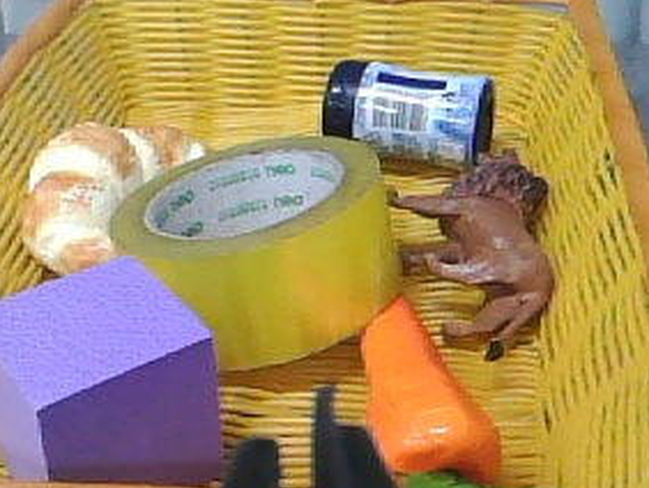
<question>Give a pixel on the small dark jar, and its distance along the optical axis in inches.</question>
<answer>(410,113), 21.3 inches</answer>
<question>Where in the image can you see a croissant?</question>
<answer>(88,189)</answer>
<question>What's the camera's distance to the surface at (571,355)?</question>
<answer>16.4 inches</answer>
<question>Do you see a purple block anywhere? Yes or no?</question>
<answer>yes</answer>
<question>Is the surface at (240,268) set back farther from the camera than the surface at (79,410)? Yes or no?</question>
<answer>yes</answer>
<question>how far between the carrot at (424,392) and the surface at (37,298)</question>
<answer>5.1 inches</answer>
